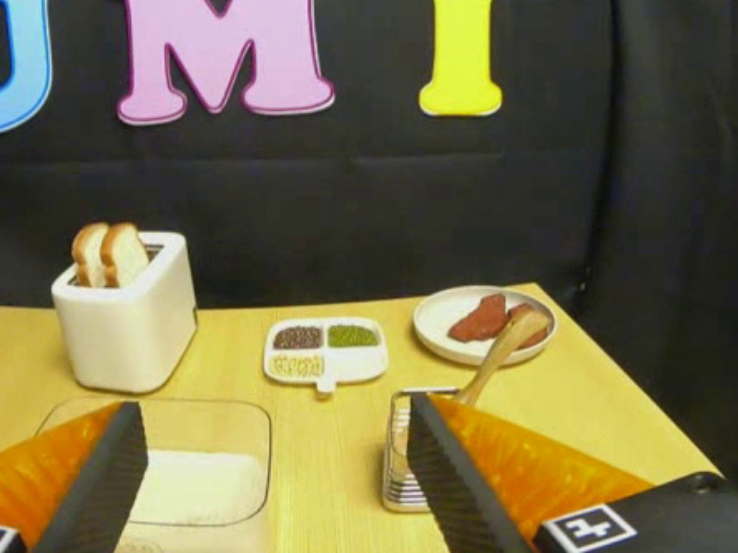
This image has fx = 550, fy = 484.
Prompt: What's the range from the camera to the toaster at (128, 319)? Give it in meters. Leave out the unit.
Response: 0.563

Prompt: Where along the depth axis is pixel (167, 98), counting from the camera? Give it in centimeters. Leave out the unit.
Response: 75.3

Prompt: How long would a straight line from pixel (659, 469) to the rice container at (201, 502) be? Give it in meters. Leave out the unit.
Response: 0.449

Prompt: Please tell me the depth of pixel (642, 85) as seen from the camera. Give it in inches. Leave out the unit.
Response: 37.2

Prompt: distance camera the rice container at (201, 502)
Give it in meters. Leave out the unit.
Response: 0.438

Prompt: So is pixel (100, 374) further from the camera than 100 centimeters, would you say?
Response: no

